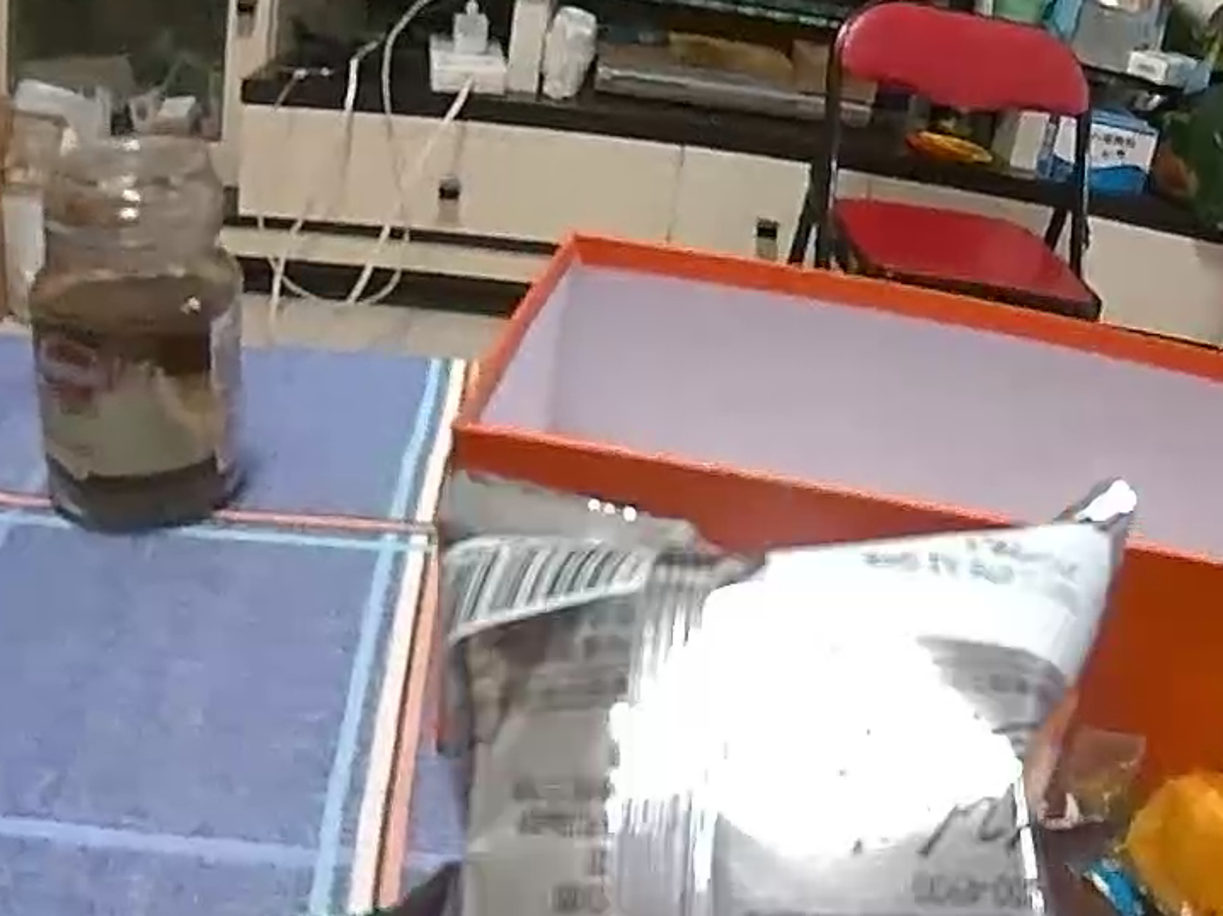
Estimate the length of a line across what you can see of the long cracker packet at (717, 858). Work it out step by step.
Actual span: about 5.9 cm
Edge pixels: (466, 863), (1036, 853)
Span in the image = sqrt((1036 - 466)^2 + (863 - 853)^2) = 570 px
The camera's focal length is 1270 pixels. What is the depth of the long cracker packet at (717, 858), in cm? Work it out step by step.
Distance from the camera = focal length * actual span / span in the image = 1270 * 5.9 / 570 = 13.1 cm
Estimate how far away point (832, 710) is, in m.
0.133
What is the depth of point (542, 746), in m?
0.132
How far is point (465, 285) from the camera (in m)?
1.611
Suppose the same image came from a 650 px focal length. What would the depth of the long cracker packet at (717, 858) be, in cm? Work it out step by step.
Distance from the camera = focal length * actual span / span in the image = 650 * 5.9 / 570 = 6.7 cm
